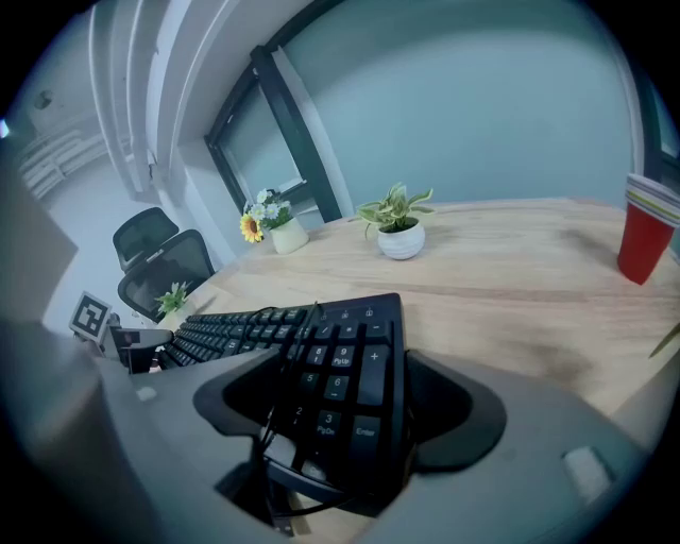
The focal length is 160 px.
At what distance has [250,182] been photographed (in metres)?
1.142

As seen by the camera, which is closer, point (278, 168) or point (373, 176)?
point (373, 176)

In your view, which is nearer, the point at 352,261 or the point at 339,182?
the point at 352,261

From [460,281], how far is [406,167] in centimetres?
67.7

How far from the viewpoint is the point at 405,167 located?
0.603m

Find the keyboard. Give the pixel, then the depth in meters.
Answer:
[345, 341], 0.110 meters

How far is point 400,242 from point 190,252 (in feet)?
3.193

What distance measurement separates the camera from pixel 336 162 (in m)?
0.739

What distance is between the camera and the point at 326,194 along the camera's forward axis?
80.7 cm

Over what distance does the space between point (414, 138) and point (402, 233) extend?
2.082ft

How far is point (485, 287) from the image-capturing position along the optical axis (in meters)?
0.120

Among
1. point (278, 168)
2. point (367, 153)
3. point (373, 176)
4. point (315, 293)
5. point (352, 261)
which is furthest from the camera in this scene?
point (278, 168)

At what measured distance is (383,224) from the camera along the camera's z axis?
19.2cm

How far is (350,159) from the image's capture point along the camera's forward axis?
27.57 inches

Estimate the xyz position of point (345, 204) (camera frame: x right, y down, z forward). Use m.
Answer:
(0.034, -0.388, 0.875)

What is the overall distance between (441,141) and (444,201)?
0.819 feet

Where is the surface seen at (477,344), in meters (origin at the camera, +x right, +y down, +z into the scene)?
(0.098, 0.052, 0.087)

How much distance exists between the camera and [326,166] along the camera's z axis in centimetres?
76.4
